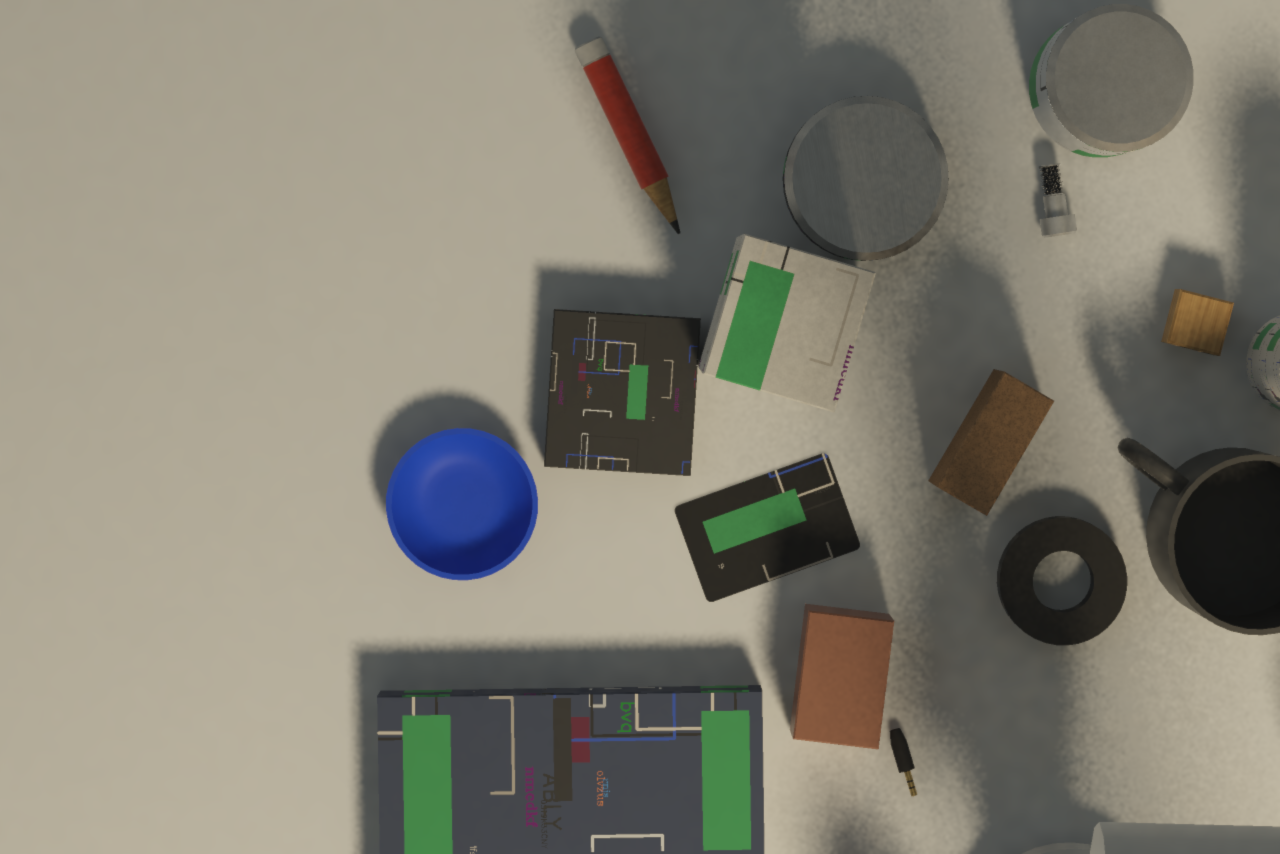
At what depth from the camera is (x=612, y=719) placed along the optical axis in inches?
94.01

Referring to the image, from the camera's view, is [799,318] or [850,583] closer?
[799,318]

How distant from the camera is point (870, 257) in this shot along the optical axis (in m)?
2.378

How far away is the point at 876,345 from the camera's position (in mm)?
2412

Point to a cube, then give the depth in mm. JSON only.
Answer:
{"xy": [1197, 322], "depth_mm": 2383}

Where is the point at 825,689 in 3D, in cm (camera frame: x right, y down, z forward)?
(9.5, 13.5, 236.5)

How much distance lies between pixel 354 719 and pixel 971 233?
0.412 meters

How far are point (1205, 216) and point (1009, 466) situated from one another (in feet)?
0.601

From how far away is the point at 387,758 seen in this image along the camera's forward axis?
7.836 feet

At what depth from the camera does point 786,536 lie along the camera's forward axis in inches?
95.05

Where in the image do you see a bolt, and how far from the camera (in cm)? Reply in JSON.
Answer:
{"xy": [1055, 205], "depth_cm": 239.5}

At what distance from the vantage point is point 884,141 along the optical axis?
7.788ft

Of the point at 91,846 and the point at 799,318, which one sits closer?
the point at 799,318

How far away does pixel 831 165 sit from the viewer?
2374 millimetres

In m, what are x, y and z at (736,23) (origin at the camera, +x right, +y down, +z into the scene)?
(0.050, -0.211, 2.407)

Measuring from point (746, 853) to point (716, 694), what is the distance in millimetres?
84

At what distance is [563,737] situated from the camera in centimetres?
238.8

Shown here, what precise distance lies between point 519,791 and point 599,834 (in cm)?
4.7

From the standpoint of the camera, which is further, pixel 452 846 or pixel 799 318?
pixel 452 846
